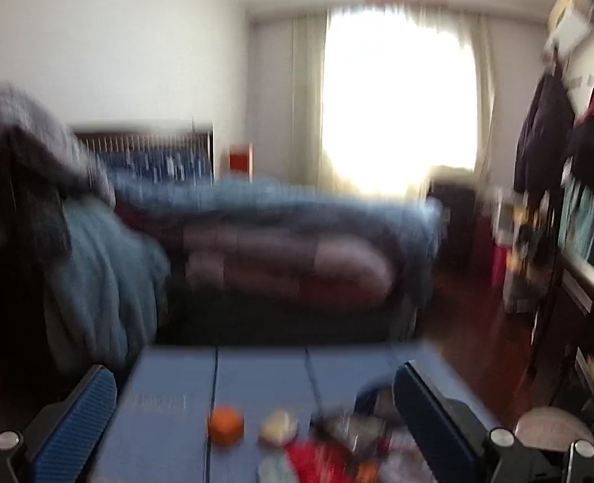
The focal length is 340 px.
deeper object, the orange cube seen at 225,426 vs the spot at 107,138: the spot at 107,138
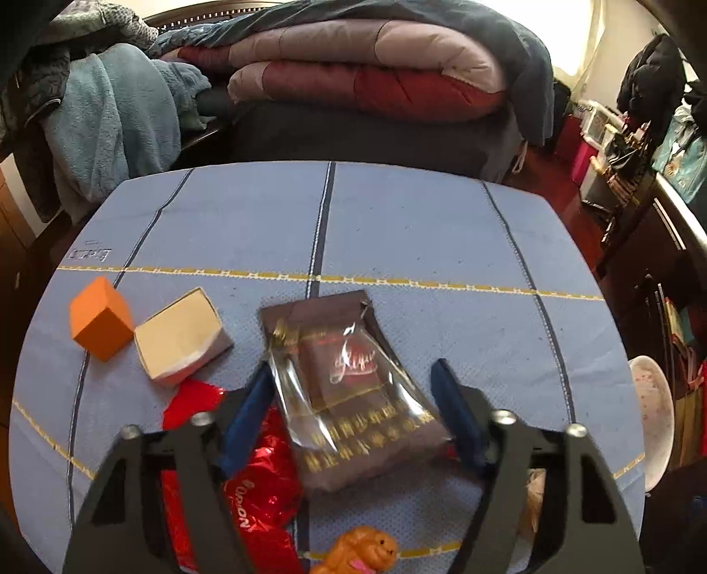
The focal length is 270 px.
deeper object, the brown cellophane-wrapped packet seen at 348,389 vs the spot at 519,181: the spot at 519,181
